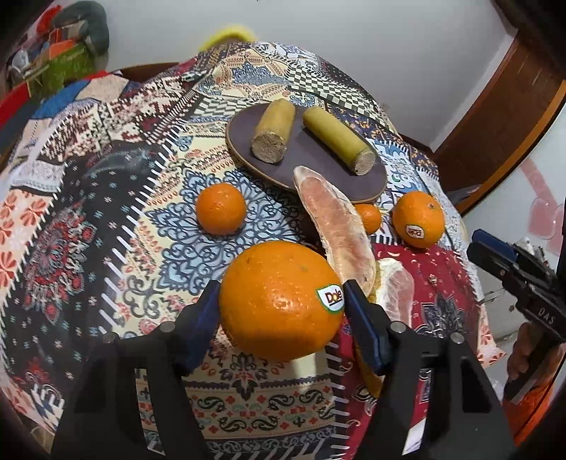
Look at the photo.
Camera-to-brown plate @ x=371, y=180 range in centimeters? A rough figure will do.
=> 23 cm.
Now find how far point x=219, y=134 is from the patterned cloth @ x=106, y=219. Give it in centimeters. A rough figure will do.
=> 14 cm.
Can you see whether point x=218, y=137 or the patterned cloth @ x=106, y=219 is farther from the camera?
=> Point x=218, y=137.
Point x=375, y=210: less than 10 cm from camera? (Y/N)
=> N.
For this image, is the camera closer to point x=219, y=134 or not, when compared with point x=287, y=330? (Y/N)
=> N.
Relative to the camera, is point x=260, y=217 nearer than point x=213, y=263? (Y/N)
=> N.
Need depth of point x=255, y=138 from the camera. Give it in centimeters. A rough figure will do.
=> 19 cm.
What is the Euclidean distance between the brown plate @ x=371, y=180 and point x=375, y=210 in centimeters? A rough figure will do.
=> 7 cm.
